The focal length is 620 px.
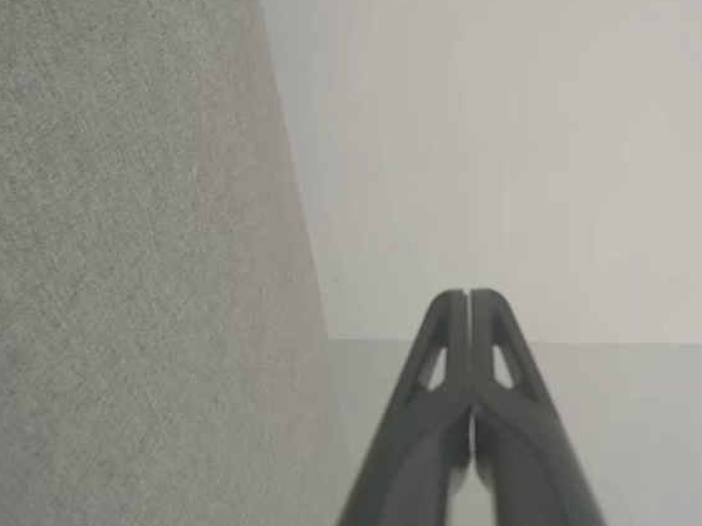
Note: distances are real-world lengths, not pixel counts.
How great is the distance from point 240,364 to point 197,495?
0.06 metres

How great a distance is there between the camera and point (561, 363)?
824 millimetres

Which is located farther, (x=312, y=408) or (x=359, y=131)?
(x=359, y=131)

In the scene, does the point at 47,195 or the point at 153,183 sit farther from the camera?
the point at 153,183

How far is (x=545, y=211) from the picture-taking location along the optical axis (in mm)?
653

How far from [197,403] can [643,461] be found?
788 millimetres

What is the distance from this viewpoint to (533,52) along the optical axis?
549 millimetres

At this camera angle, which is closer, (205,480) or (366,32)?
(205,480)

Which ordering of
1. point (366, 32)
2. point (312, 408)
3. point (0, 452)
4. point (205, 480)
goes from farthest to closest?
point (366, 32), point (312, 408), point (205, 480), point (0, 452)

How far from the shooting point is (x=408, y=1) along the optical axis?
55.3cm

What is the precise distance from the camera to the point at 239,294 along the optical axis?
12.88 inches

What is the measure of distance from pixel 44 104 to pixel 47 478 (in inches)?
4.34

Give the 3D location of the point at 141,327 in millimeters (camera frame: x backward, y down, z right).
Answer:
(-245, 22, -75)

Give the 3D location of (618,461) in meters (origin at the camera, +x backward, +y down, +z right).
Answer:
(-0.861, 0.288, 0.382)

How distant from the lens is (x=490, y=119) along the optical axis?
0.60m

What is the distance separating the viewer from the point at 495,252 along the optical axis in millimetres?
707

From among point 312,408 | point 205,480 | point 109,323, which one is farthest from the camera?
point 312,408

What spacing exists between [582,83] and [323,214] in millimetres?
329

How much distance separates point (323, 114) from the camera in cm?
65.0

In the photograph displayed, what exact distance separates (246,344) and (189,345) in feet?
0.20

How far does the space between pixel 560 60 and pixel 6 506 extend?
1.720 ft

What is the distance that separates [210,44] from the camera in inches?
11.29

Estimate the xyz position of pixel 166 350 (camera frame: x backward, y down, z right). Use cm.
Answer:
(-26.3, 3.3, -7.1)
